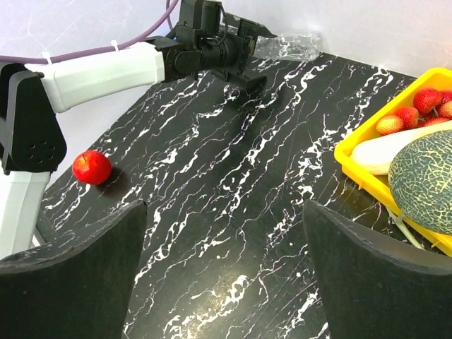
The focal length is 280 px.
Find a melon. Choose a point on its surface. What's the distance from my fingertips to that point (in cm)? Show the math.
Where the fingertips would meet: at (225, 208), depth ~ 14.9 cm
Melon: at (419, 174), depth ~ 29.2 cm
Forward = object depth - fingertip depth = 29.2 - 14.9 = 14.3 cm
Right of the fingertips ~ 20.6 cm
Down from the fingertips ~ -1.7 cm
Distance = sqrt(forward**2 + right**2 + down**2) = sqrt(14.3**2 + 20.6**2 + (-1.7)**2) = 25.1 cm
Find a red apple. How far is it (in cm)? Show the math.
Location: (92, 167)
Edges: (76, 157), (107, 178)
Size in the image = sqrt((107 - 76)**2 + (178 - 157)**2) = 37 px
True size ~ 7.9 cm
Distance from the camera = focal length * true size / size in the image = 280 * 7.9 / 37 = 59.8 cm
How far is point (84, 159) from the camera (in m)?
0.601
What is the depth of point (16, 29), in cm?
54.4
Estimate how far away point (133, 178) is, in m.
0.623
